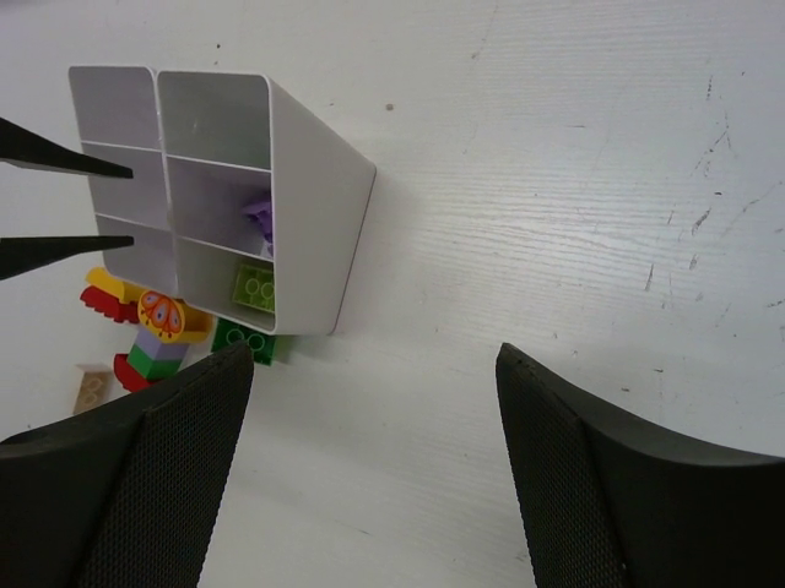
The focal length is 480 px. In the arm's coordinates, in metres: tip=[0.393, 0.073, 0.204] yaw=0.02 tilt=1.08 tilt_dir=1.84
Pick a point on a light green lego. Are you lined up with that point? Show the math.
Light green lego: pixel (254, 288)
Going straight down, the gripper lands at: (506, 362)
Gap right in the picture ~ -0.198 m
Gap up in the picture ~ 0.059 m
Picture right, in the arm's axes = (cos(yaw), sin(yaw)) = (cos(0.02), sin(0.02)) = (1.000, 0.020)
Picture up, in the arm's axes = (-sin(yaw), cos(yaw)) = (-0.020, 1.000)
Move = gap right * picture right + gap up * picture up = -0.198 * (1.000, 0.020) + 0.059 * (-0.020, 1.000) = (-0.199, 0.055) m
Goal = tip + move = (0.393, 0.073) + (-0.199, 0.055) = (0.194, 0.128) m
Length of the move = sqrt((-0.199)**2 + 0.055**2) = 0.206 m
Lined up (within 0.02 m)? 0.206 >= 0.02, so no
